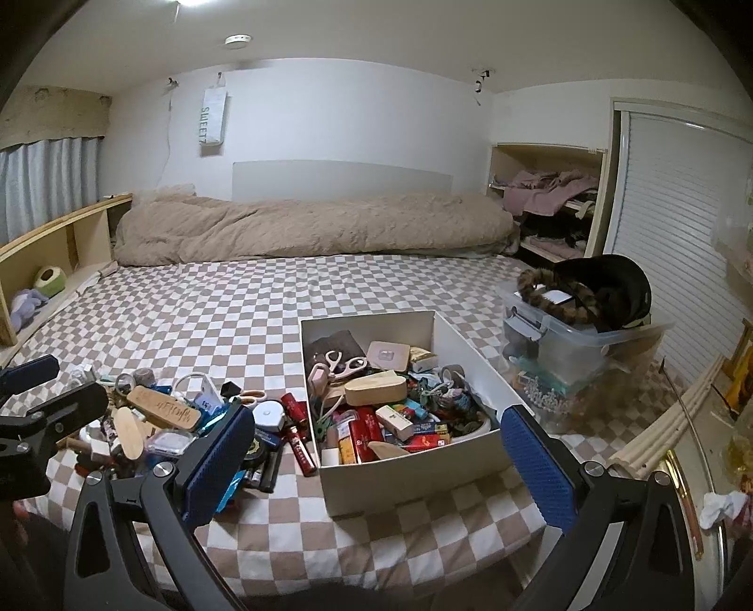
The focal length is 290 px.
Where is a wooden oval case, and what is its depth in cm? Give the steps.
Position in the image: (377, 387)
Edges: (344, 394), (406, 384)
Span in the image = sqrt((406 - 344)**2 + (394 - 384)**2) = 63 px
True span ~ 8.5 cm
Distance from the camera = focal length * true span / span in the image = 290 * 8.5 / 63 = 39.1 cm
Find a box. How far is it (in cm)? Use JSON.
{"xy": [405, 475], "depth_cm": 27.6}
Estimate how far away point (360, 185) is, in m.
1.34
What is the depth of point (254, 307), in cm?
74.7
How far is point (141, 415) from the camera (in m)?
0.34
